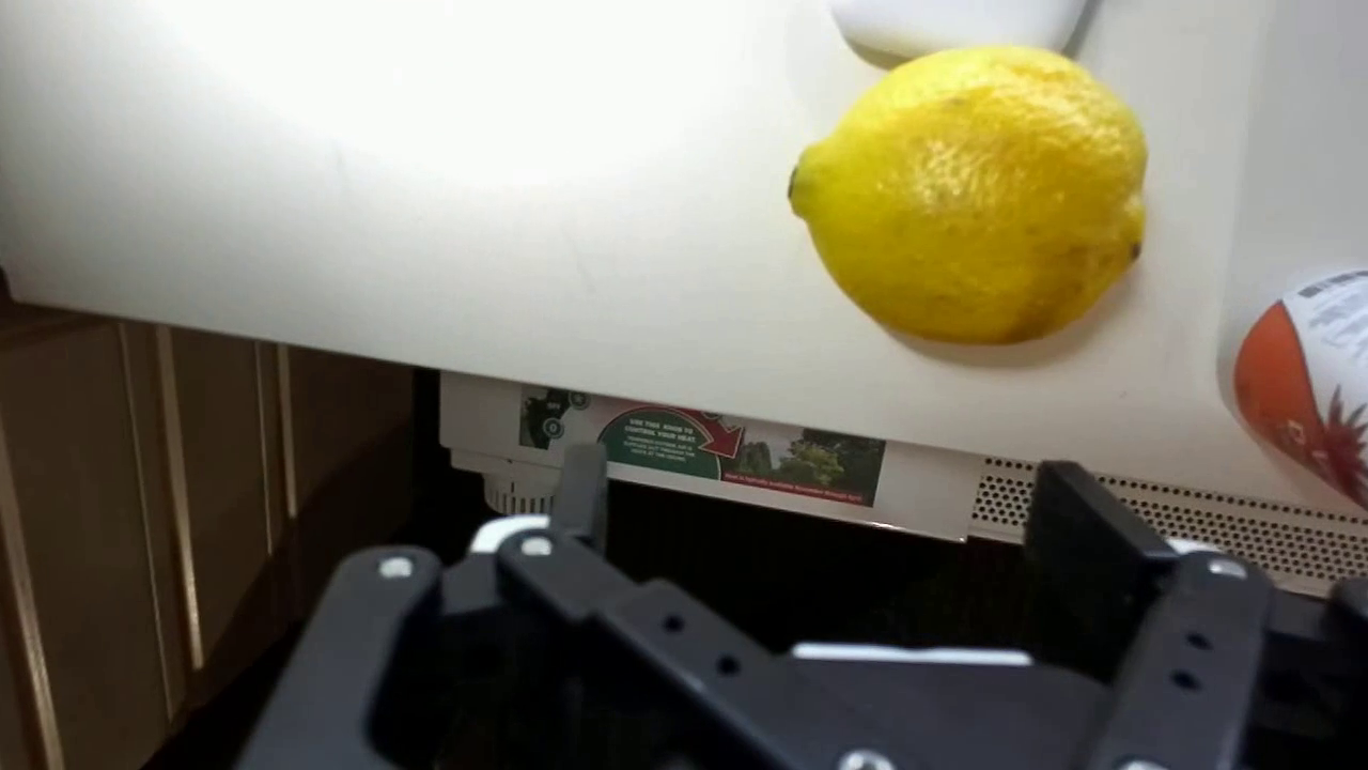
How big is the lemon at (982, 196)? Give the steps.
True span: about 6.7 cm
Edges: (876, 85), (1089, 308)
Span in pixels = sqrt((1089 - 876)^2 + (308 - 85)^2) = 308 px
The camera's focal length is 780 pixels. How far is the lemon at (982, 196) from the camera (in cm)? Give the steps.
Distance from the camera = focal length * true span / span in pixels = 780 * 6.7 / 308 = 17.0 cm
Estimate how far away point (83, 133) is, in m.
0.253
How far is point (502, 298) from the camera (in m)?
0.245
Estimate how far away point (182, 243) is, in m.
0.259
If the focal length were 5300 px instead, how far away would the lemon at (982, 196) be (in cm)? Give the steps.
Distance from the camera = focal length * true span / span in pixels = 5300 * 6.7 / 308 = 115.3 cm
